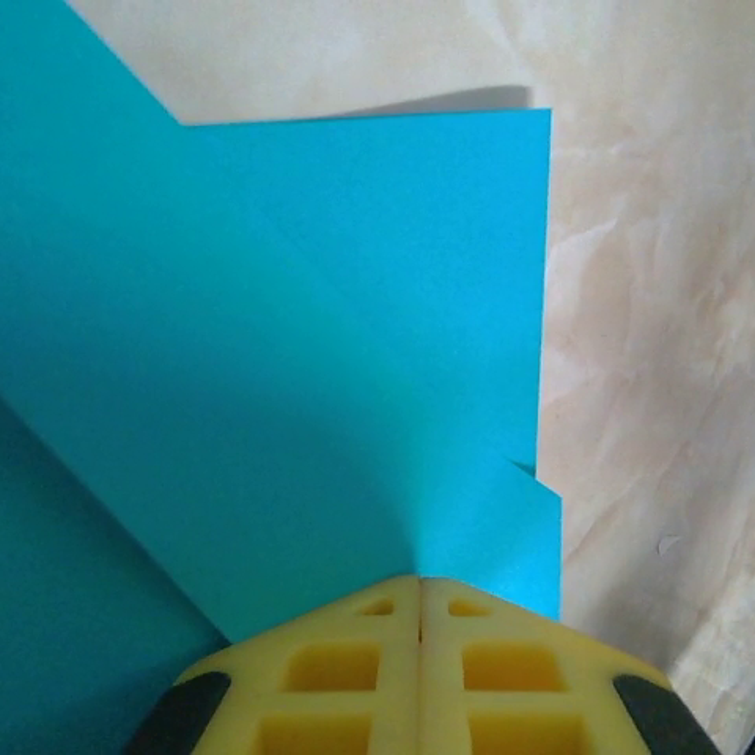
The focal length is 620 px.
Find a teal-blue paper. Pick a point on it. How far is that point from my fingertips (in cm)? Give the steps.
Where the fingertips would meet: pixel (419, 608), depth: about 9.4 cm
Teal-blue paper: pixel (150, 321), depth: about 5.6 cm
Forward = object depth - fingertip depth = 5.6 - 9.4 = -3.8 cm
Right of the fingertips: about -2.5 cm
Down from the fingertips: about -4.0 cm
Total distance = sqrt(forward^2 + right^2 + down^2) = sqrt((-3.8)^2 + (-2.5)^2 + (-4.0)^2) = 6.1 cm
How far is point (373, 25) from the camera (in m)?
0.066
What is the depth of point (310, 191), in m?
0.064
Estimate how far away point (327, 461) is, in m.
0.073
